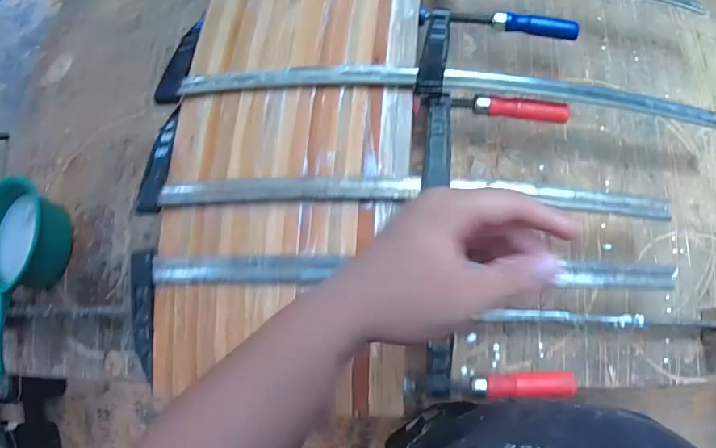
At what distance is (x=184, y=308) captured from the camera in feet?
1.674

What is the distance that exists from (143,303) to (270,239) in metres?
0.161

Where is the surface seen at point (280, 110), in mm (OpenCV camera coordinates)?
(-91, -130, 555)

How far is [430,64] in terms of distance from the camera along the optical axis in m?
0.531

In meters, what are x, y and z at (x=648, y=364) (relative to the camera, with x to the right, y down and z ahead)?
(0.353, 0.163, 0.516)

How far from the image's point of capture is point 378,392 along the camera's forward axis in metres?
0.463

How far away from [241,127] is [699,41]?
67.8 centimetres

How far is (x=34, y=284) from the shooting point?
65.3cm

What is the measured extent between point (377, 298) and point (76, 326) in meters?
0.561

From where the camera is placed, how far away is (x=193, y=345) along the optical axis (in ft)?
1.650

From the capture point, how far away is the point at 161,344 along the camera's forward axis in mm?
507

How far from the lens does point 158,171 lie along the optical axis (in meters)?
0.544

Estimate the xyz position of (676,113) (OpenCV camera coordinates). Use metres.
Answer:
(0.354, -0.147, 0.482)

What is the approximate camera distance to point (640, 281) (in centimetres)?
45.1

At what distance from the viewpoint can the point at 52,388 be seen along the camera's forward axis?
1.493 meters
